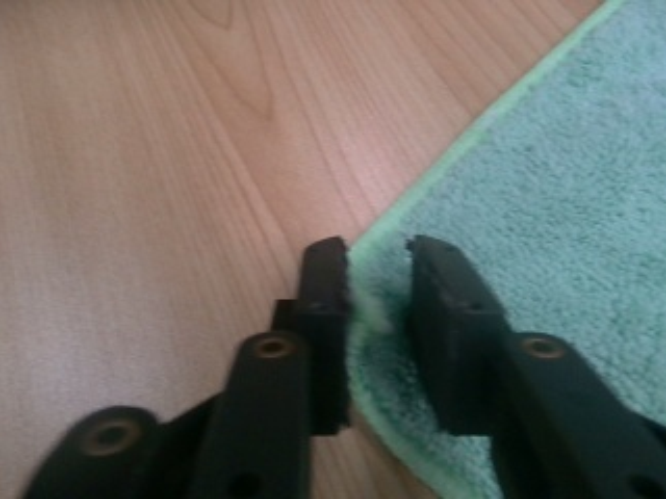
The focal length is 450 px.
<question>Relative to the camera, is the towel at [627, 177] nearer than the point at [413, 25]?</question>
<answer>Yes</answer>
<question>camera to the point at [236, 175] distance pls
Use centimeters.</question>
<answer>I'd estimate 13.0 centimeters.</answer>
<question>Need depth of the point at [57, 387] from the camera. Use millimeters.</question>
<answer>I'd estimate 109 millimeters.</answer>
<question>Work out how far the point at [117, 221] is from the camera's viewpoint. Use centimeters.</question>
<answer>Estimated at 12.5 centimeters.</answer>
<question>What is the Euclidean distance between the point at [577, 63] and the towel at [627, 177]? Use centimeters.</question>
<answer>I get 4.3 centimeters.</answer>
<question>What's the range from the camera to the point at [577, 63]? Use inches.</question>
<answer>I'd say 5.7 inches.</answer>
